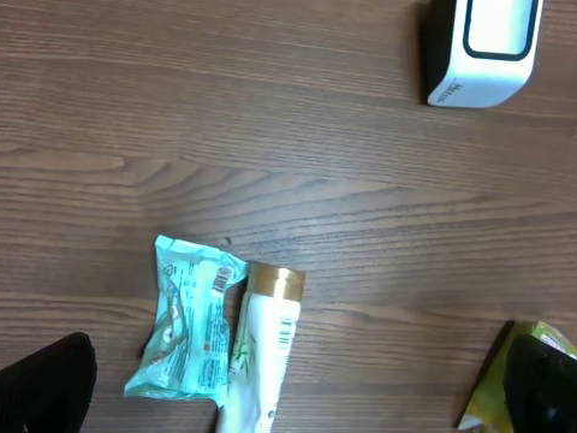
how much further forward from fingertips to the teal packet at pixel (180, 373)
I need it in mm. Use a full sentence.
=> Along the tool axis, the teal packet at pixel (180, 373) sits beyond the tool tip by 148 millimeters.
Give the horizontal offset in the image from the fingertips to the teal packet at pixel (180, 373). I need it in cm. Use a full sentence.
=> For the fingers to line up with the teal packet at pixel (180, 373), the hand should shift 8.8 centimeters left.
